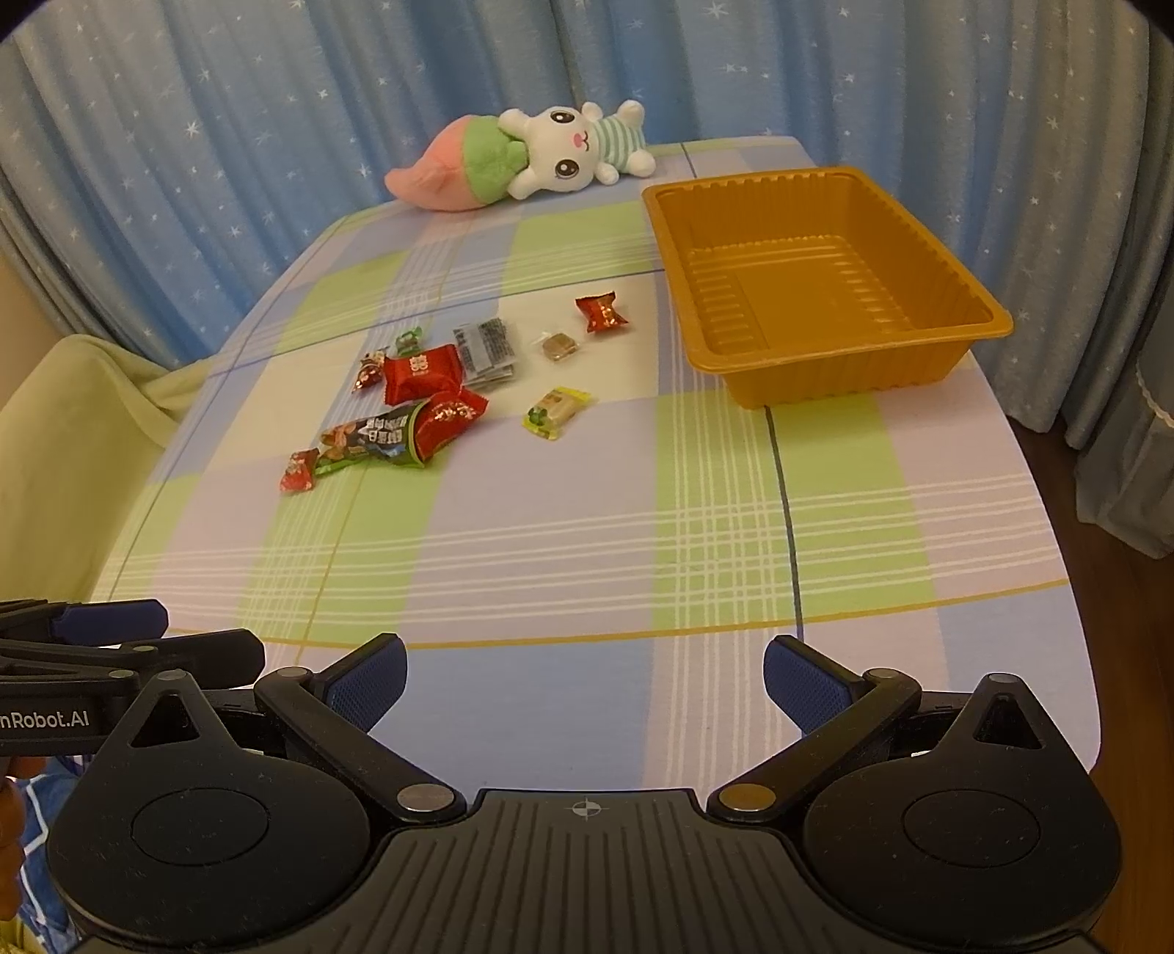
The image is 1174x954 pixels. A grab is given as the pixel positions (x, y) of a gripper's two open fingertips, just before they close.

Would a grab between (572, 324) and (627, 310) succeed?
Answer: Yes

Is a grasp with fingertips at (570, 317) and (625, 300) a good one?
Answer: Yes

